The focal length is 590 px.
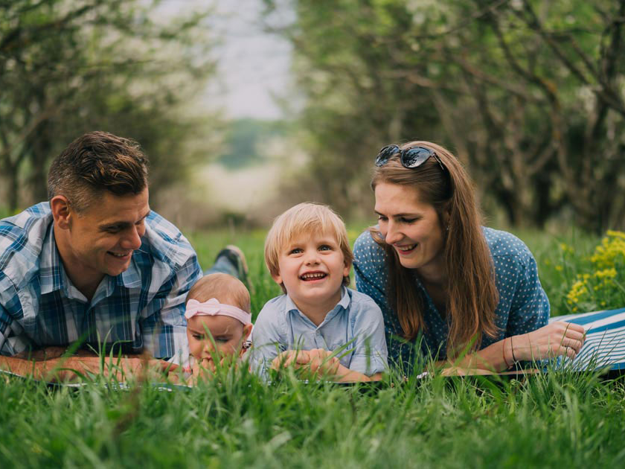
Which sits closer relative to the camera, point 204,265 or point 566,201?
point 204,265

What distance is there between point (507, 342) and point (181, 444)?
2.00m

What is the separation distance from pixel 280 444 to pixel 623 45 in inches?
256

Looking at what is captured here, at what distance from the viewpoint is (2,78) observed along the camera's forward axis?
9.40 metres

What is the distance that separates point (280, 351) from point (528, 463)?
1282mm

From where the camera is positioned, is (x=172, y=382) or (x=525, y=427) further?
(x=172, y=382)

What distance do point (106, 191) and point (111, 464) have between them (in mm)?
1575

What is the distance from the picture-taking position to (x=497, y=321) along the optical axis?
3.36 metres

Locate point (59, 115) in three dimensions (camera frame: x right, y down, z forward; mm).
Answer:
(-5047, -2371, 11699)

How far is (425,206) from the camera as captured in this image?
305cm

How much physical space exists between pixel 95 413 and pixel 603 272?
3.79 m

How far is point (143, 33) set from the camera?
872cm

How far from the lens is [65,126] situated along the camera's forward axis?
1331cm

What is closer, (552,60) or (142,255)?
(142,255)

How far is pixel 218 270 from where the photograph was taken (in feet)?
16.1

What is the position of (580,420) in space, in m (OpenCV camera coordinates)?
(1.01, 0.70, 2.24)

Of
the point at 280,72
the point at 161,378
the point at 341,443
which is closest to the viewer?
the point at 341,443

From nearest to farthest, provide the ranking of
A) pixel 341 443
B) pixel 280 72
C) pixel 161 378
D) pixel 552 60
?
pixel 341 443 → pixel 161 378 → pixel 552 60 → pixel 280 72

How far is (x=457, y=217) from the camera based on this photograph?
3.06 m

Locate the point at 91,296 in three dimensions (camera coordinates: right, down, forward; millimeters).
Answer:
(-1244, 349, 3294)

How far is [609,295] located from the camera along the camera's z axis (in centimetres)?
451

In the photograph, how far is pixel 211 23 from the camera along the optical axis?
10.5 meters

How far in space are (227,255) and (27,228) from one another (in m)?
2.22
